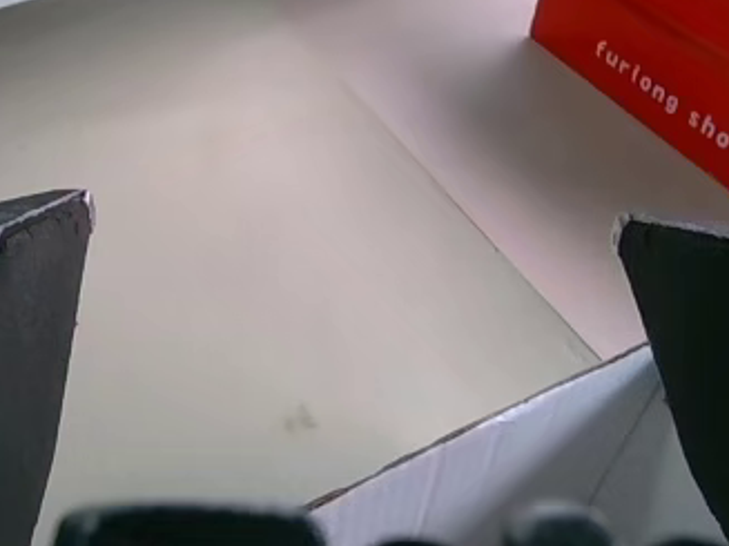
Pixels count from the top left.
Prompt: Is the separation between point (707, 484) and the camera under 8 in? Format: JSON
Response: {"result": true}

Prompt: Tell me how much more distant point (500, 79) is than point (313, 460). In inches, please. Format: JSON
Response: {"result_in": 7.6}

Prompt: Which is closest to the camera between point (442, 255) and point (643, 59)? Format: JSON
Response: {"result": "point (442, 255)"}

Prompt: Depth of point (522, 197) from the viewer, in inches? Format: JSON
Response: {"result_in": 16.1}

Prompt: In this picture, how far from the camera is point (565, 199), in inches? Format: JSON
Response: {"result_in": 16.3}

